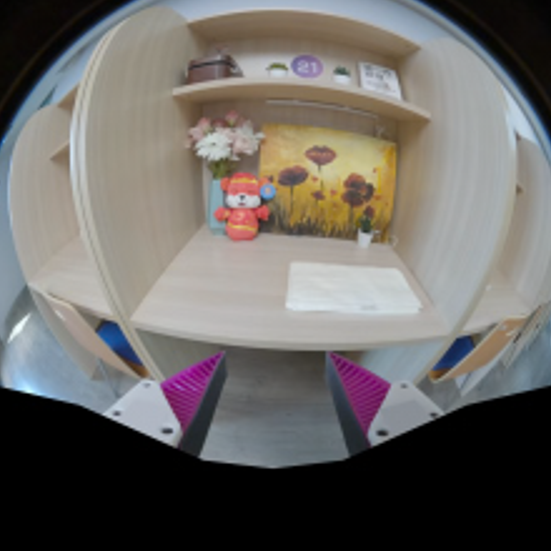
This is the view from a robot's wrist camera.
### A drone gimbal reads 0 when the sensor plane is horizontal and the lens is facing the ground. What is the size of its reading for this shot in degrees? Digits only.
55

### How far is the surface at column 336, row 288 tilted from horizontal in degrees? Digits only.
3

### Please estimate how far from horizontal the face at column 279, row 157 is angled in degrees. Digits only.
79

